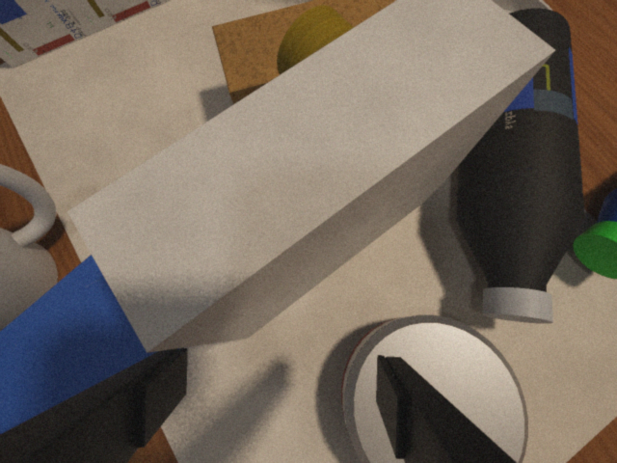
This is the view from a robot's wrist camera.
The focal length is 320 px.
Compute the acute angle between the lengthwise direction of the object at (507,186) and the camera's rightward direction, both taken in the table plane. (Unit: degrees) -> 81°
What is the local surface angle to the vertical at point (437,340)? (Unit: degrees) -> 90°
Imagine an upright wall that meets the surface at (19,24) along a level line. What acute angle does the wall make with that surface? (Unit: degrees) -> 0°
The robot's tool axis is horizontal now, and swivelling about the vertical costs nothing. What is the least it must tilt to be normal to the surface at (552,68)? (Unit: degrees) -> 82°
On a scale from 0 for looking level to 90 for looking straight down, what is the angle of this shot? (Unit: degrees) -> 73°
